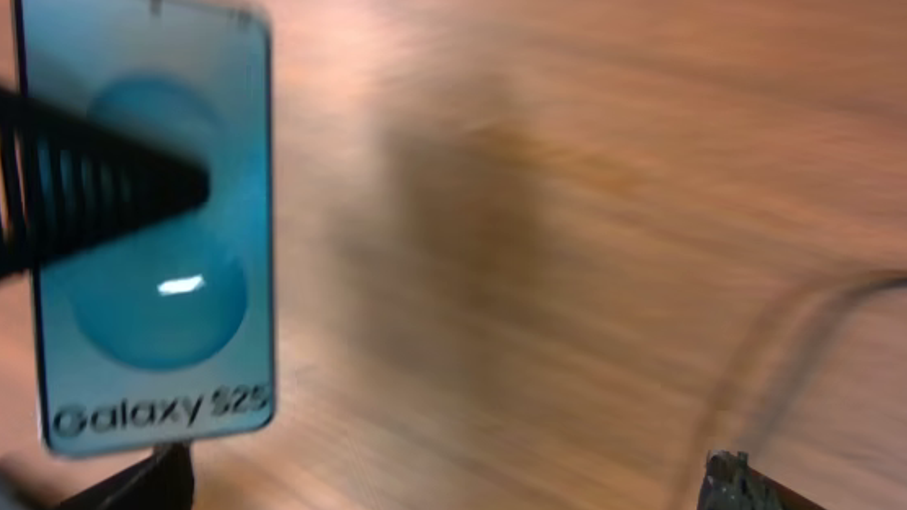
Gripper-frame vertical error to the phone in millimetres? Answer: 67 mm up.
